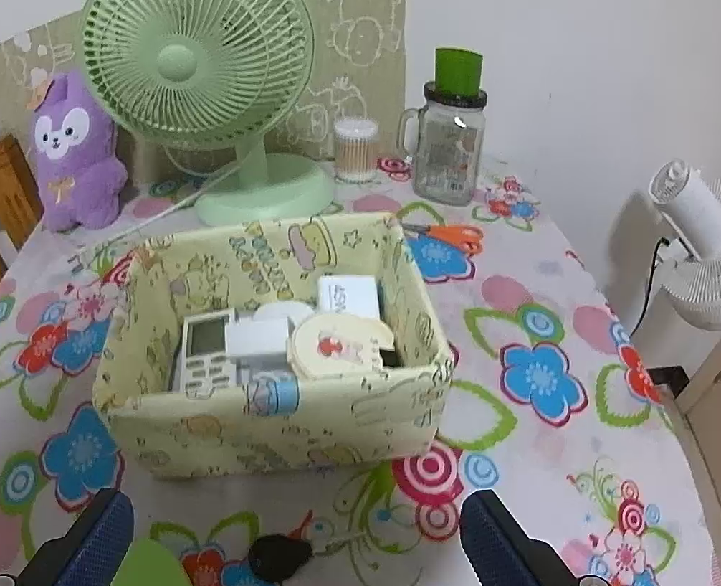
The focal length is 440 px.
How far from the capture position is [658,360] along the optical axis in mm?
1164

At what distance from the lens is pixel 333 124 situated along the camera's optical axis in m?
0.59

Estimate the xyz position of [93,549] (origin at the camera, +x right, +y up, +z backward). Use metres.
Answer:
(-0.057, -0.054, -0.070)

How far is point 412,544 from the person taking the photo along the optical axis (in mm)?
242

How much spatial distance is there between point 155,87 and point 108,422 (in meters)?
0.28

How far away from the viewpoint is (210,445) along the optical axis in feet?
0.77

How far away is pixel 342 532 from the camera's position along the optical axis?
247 millimetres

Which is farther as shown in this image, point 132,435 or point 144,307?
point 144,307

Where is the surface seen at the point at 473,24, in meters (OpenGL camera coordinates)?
(0.165, 0.374, -0.514)

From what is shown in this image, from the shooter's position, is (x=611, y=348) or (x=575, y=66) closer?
(x=611, y=348)

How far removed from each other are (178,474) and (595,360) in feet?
1.18

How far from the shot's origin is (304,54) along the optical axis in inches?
13.28

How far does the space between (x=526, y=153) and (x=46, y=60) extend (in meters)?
0.72

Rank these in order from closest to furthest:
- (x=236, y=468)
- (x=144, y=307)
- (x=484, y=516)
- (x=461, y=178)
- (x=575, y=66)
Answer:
(x=484, y=516)
(x=236, y=468)
(x=144, y=307)
(x=461, y=178)
(x=575, y=66)

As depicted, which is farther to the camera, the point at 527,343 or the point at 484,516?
the point at 527,343

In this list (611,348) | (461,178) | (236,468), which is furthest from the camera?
(461,178)

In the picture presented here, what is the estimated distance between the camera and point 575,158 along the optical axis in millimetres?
668

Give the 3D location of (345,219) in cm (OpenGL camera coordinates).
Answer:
(-1.1, 5.5, -32.9)

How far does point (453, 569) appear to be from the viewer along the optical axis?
23.0cm

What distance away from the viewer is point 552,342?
0.37 m

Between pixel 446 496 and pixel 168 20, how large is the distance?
41.1 centimetres

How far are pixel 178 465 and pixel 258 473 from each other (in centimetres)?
5.6

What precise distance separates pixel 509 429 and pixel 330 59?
490 mm
